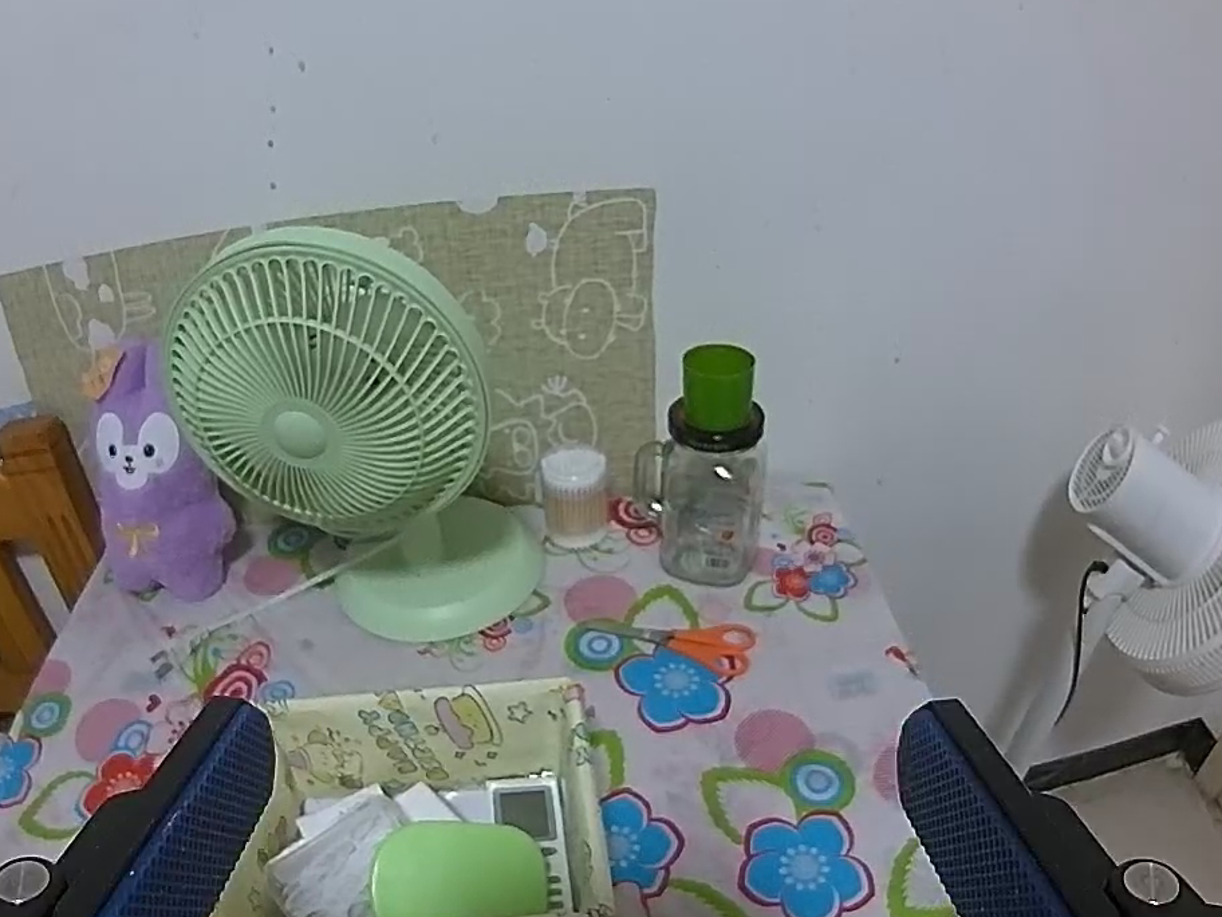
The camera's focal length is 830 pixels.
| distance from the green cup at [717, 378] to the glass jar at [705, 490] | 9 centimeters |
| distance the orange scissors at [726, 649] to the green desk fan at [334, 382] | 34 centimeters |
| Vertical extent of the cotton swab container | 7 centimeters |
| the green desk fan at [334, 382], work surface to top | 31 centimeters |
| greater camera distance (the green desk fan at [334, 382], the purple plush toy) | The purple plush toy |
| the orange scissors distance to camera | 59 centimeters |
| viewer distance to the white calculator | 46 centimeters |
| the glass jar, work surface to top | 13 centimeters |
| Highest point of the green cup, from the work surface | 18 centimeters |
